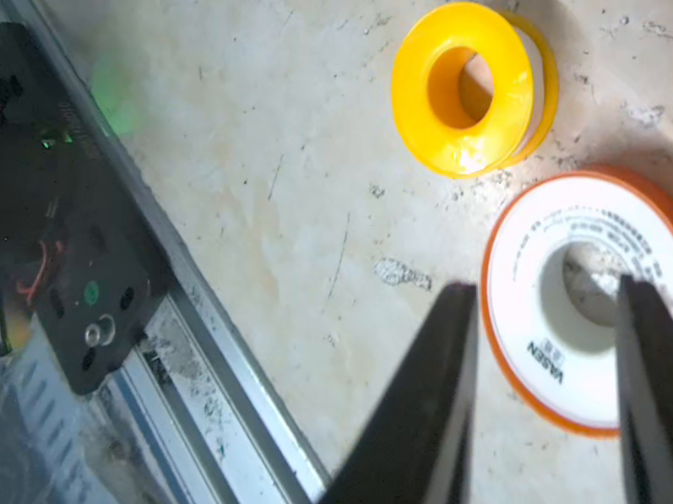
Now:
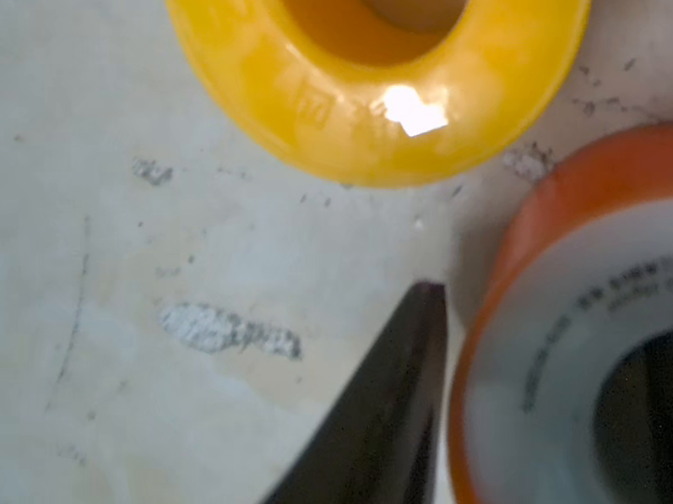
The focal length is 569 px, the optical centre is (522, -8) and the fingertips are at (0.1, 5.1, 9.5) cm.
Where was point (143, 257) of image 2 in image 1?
[369, 234]
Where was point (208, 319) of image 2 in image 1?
[393, 267]
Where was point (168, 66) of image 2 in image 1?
[386, 139]
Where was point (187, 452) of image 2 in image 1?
[378, 341]
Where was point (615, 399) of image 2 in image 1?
[548, 275]
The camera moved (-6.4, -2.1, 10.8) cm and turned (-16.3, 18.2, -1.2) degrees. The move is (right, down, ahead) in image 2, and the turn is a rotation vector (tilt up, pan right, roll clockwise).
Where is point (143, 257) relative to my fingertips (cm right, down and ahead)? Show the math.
In image 1: (369, 234)
Lens distortion: small
With the camera's turn undone = (369, 234) rotated by (16.3, -18.2, 1.2) degrees = (167, 74)
Parallax in y = 74 − 257 = -183 px
Pixels from centre = 74 − (-8) = 82 px
Depth = (focal length × move down − pixels from centre × move ahead) ÷ parallax = (569 × (-2.1) − 82 × 10.8) ÷ (-183) = (-1194.9 − 885.6) ÷ (-183) = -2080.5 ÷ (-183) = 11.4 cm
Right of the camera ≈ -7.6 cm
Down from the camera ≈ 5.0 cm
From the fingertips = (right, down, depth) − fingertips = (-7.6, 5.0, 11.4) − (0.1, 5.1, 9.5) = (-7.7, -0.1, 1.9) cm
Is that point where the fingertips would close? no
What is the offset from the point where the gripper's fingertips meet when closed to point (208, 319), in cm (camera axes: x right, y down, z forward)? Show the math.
In image 1: (393, 267)
Lens distortion: small
With the camera's turn undone = (393, 267) rotated by (16.3, -18.2, 1.2) degrees = (199, 103)
Parallax in y = 103 − 319 = -216 px
Pixels from centre = 103 − (-8) = 111 px
Depth = (focal length × move down − pixels from centre × move ahead) ÷ parallax = (569 × (-2.1) − 111 × 10.8) ÷ (-216) = (-1194.9 − 1198.8) ÷ (-216) = -2393.7 ÷ (-216) = 11.1 cm
Right of the camera ≈ -6.2 cm
Down from the camera ≈ 6.0 cm
From the fingertips = (right, down, depth) − fingertips = (-6.2, 6.0, 11.1) − (0.1, 5.1, 9.5) = (-6.3, 0.9, 1.6) cm
Is that point where the fingertips would close? no
